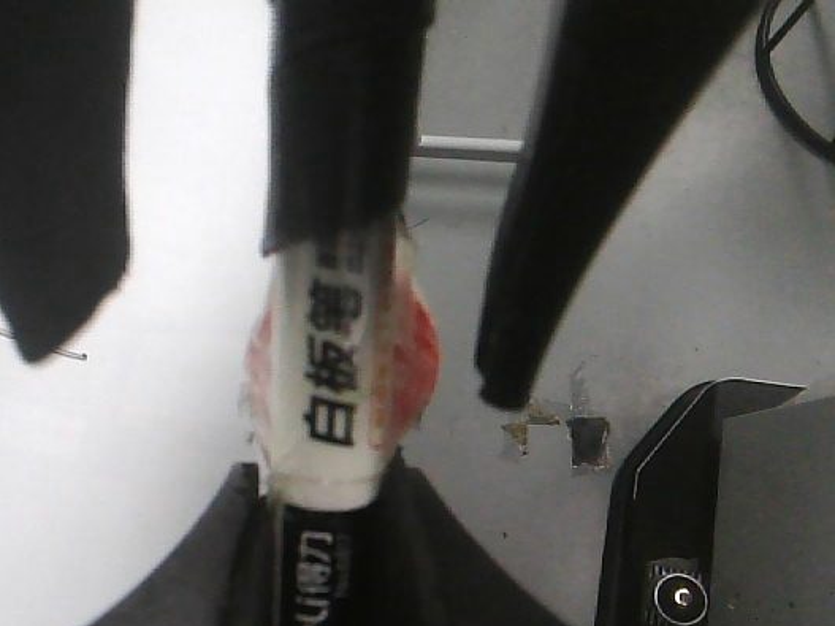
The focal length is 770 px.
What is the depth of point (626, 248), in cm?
109.5
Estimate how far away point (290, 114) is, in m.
0.082
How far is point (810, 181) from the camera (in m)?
1.067
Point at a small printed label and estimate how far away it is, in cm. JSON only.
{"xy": [322, 574], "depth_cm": 10.0}
